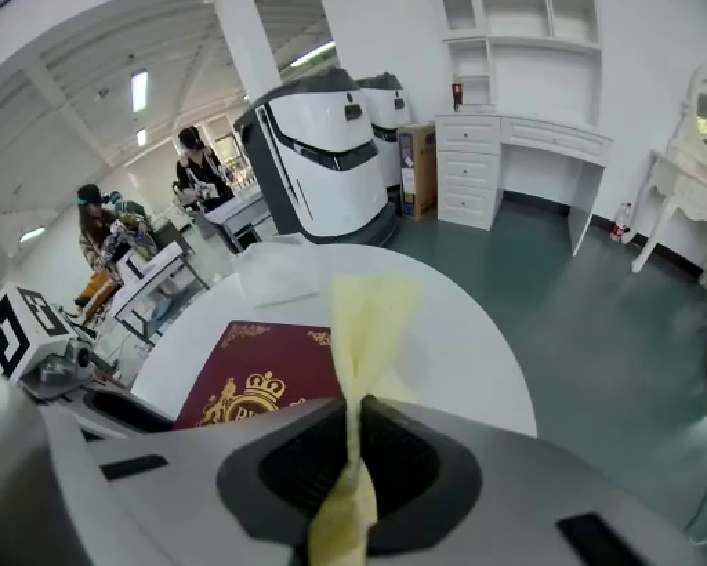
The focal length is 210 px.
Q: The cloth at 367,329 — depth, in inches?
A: 4.3 in
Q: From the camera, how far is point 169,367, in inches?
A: 9.0 in
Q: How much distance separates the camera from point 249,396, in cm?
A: 13.0 cm
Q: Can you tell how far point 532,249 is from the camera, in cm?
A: 109.1 cm
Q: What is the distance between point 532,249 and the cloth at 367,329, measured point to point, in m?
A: 1.527 m
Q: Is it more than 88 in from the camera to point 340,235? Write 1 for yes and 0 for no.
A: 0
